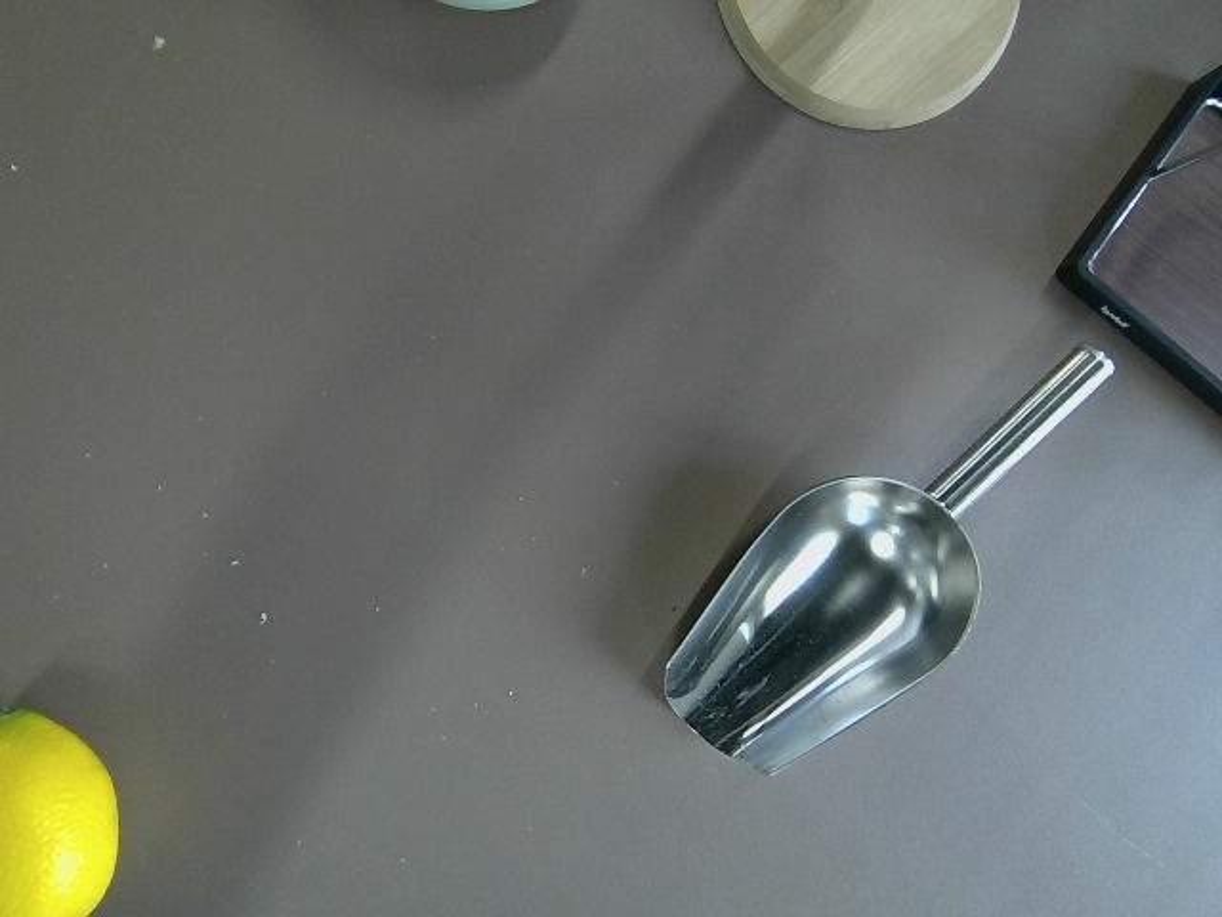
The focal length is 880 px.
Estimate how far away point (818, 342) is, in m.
0.417
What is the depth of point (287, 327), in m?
0.391
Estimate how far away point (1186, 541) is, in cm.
43.6
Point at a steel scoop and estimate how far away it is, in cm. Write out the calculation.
Pixel: (846, 602)
Edge pixels: (708, 740), (1097, 351)
Apparent size = √((1097 - 708)² + (740 - 351)²) = 550 px
Physical size ≈ 23.7 cm
Distance from the camera = focal length · physical size / apparent size = 880 · 23.7 / 550 = 37.9 cm
